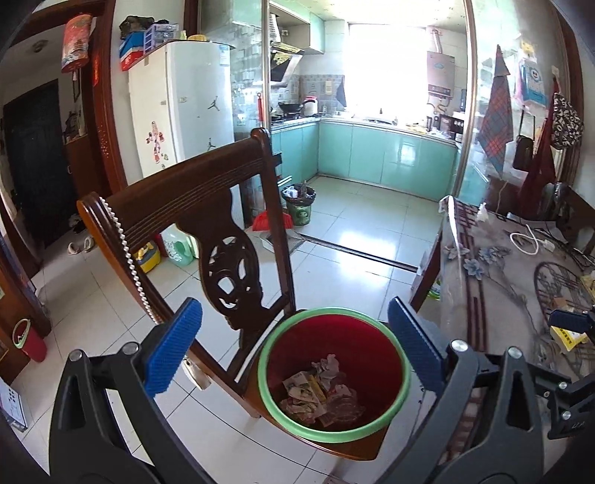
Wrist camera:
Input: Checking: how far is pixel x=284, y=273 from my camera right now (cm)?
Output: 63.3
Input: How much farther away does pixel x=444, y=136 sit than pixel x=129, y=198 (cm)?
Output: 180.7
Input: Estimate, in the real 3D scene, the distance from pixel x=284, y=273 to pixel x=444, y=136. (Unit: cm)
Output: 254.8
Input: Quick one: pixel x=440, y=153 nearer the lens than pixel x=180, y=130? Answer yes or no.
Output: no
